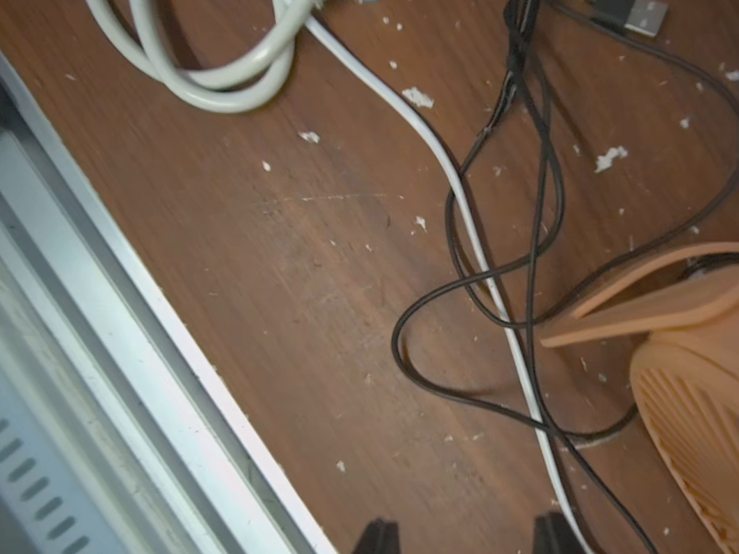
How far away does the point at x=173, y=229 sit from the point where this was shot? 23.3 cm
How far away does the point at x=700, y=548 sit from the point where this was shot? 18.4 cm
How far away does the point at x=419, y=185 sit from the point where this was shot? 20.0 cm
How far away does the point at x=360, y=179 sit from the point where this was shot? 20.7 cm
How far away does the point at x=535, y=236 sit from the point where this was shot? 18.4 cm
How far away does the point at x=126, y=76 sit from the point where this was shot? 23.3 cm
